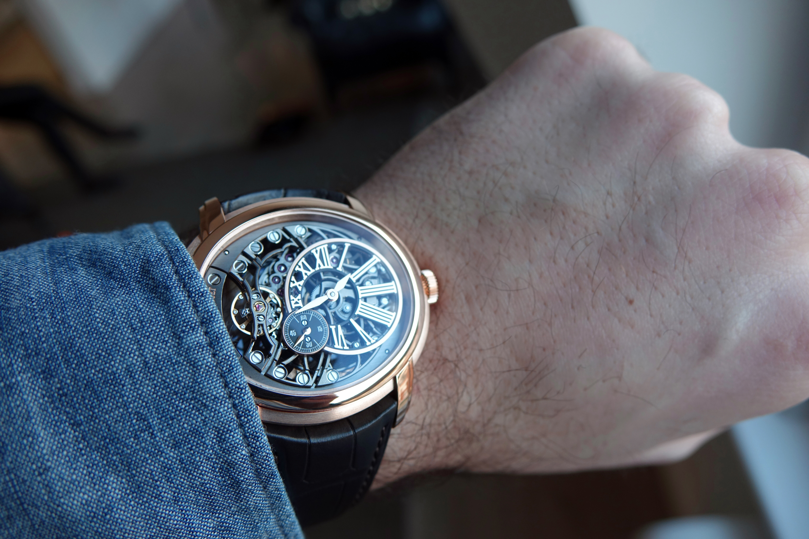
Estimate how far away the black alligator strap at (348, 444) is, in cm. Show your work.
Edge pixels: (266, 189), (346, 511)
True size ≈ 7.3 cm
Apparent size = √((346 - 266)² + (511 - 189)²) = 332 px
Focal length ≈ 540 px
Distance = focal length · true size / apparent size = 540 · 7.3 / 332 = 11.9 cm
